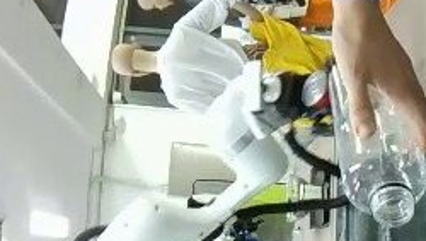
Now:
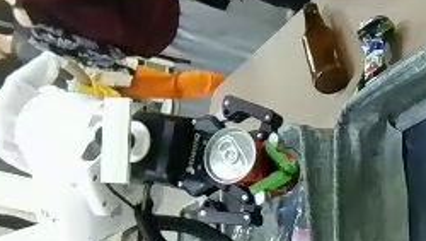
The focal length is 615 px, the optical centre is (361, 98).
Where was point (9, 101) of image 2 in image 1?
[177, 50]
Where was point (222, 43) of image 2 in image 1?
out of view
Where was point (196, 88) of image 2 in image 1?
hidden
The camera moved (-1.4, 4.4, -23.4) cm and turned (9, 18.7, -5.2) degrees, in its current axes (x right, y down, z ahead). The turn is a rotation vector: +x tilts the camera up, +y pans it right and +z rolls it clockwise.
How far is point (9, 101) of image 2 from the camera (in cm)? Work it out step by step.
In image 1: (177, 50)
Lens distortion: too large to triangulate
Estimated depth ≈ 252.0 cm
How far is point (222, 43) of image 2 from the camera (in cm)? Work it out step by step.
In image 1: out of view, so can't triangulate
Estimated depth ≈ 243.3 cm
